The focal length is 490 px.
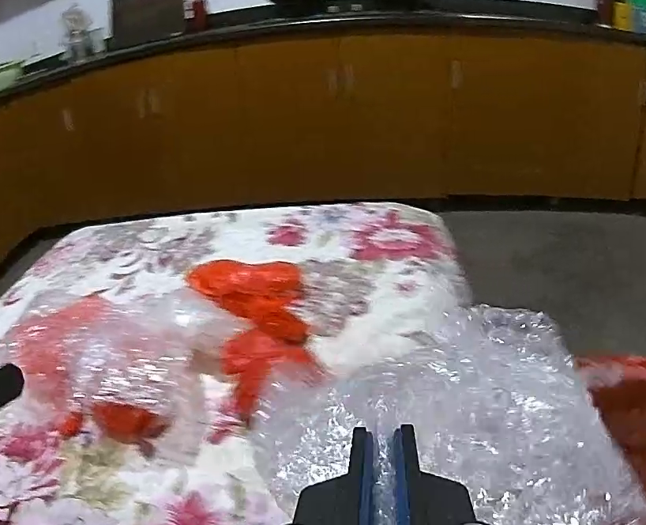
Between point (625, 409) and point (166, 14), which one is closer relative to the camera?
point (625, 409)

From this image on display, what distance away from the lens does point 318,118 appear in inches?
68.83

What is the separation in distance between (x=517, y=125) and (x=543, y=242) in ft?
1.483

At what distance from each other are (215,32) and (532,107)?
1194mm

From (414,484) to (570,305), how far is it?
53.36 inches

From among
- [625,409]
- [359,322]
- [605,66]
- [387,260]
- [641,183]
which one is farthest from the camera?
[641,183]

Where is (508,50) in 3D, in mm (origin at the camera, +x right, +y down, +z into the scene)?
(633, -780, 1540)

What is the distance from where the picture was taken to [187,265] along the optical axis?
1.820 feet

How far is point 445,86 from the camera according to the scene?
163.6 centimetres

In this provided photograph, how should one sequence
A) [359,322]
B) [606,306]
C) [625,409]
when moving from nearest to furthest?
1. [625,409]
2. [359,322]
3. [606,306]

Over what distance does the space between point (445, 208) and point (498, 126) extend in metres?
0.404

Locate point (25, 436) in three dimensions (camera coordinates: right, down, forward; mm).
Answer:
(-248, 131, 325)

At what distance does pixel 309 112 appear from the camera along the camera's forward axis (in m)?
1.741

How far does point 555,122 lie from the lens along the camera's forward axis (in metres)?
1.633

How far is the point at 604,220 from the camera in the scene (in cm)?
172.6

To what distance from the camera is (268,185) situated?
188.7cm

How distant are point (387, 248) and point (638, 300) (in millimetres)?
1121

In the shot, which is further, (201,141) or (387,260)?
(201,141)

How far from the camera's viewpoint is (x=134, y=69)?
171.3 centimetres

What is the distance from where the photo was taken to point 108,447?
1.027 ft

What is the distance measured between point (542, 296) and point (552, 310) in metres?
0.074

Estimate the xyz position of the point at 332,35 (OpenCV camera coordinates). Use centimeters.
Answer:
(1.5, -80.5, 160.0)

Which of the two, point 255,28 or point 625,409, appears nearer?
point 625,409
